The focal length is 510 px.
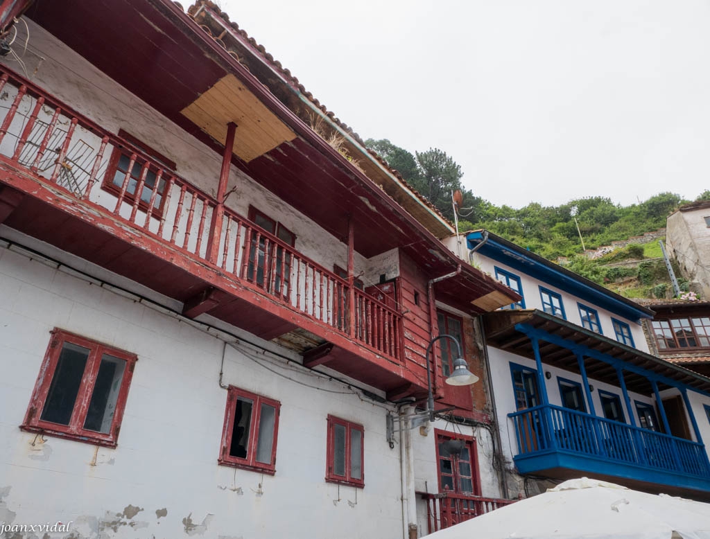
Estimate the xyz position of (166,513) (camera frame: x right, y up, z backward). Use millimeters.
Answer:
(-2197, -2852, -5953)

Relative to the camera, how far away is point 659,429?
18.1 metres

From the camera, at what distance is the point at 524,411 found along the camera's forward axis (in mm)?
12789

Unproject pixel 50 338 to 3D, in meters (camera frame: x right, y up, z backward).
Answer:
(-3.35, -0.76, -5.61)

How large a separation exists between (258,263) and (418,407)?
4800mm

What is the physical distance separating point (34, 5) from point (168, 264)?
3799mm

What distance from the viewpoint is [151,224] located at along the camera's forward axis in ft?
23.8

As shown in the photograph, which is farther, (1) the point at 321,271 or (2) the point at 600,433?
(2) the point at 600,433

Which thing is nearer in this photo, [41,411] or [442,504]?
[41,411]

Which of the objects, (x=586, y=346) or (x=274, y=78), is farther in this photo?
(x=586, y=346)

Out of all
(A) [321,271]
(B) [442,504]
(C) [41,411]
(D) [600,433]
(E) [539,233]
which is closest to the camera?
(C) [41,411]

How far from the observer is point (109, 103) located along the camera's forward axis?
7.45 meters

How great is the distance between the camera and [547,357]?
15.4 metres

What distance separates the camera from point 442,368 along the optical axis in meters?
11.4

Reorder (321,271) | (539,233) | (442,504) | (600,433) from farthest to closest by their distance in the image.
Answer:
(539,233)
(600,433)
(442,504)
(321,271)

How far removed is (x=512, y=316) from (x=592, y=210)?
158 ft

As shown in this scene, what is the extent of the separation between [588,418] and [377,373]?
7272 mm

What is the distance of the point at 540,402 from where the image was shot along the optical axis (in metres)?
14.4

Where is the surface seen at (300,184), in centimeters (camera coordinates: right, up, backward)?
(-98, 153, -916)

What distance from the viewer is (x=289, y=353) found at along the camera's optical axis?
846cm

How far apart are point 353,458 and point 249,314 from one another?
3.56 meters

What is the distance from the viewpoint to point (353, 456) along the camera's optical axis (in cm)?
905

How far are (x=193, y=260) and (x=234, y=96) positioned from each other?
2.61 metres
